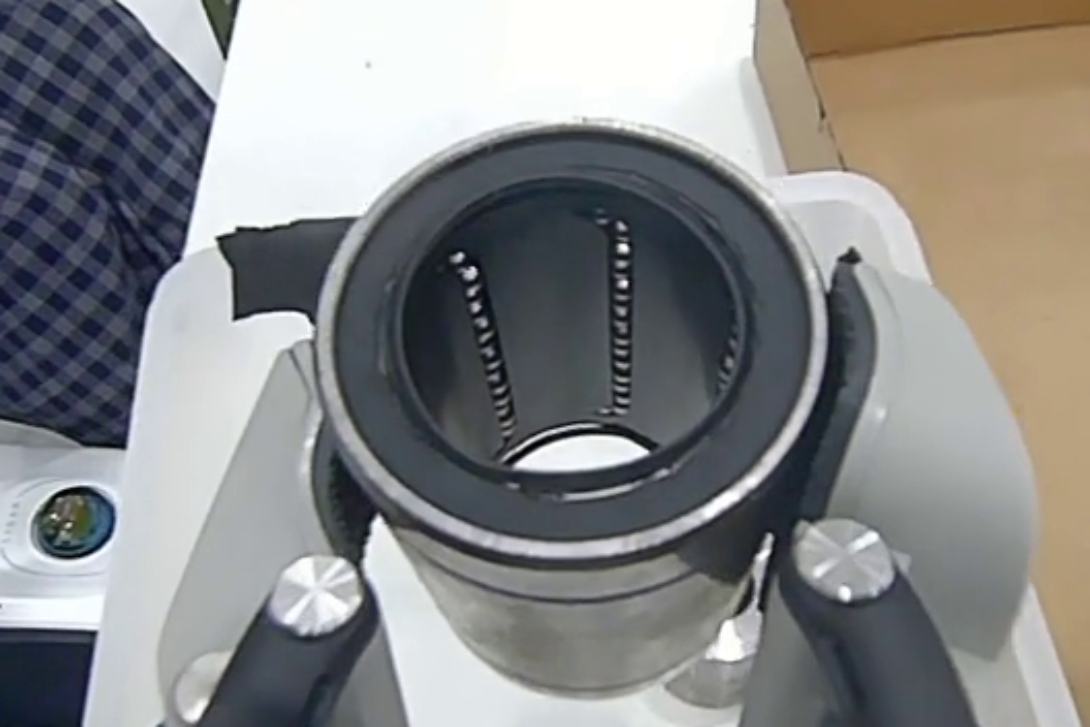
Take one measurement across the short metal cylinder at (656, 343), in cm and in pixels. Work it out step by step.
Physical span: about 5.3 cm
Edges: (389, 526), (804, 243)
Span in the image = sqrt((804 - 389)^2 + (526 - 243)^2) = 502 px
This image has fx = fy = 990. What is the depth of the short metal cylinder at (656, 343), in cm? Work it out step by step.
Depth = focal length * physical span / span in the image = 990 * 5.3 / 502 = 10.5 cm
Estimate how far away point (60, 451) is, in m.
0.633
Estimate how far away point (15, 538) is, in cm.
56.9
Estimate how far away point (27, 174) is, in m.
0.585
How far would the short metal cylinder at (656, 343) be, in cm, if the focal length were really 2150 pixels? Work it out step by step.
Depth = focal length * physical span / span in the image = 2150 * 5.3 / 502 = 22.7 cm
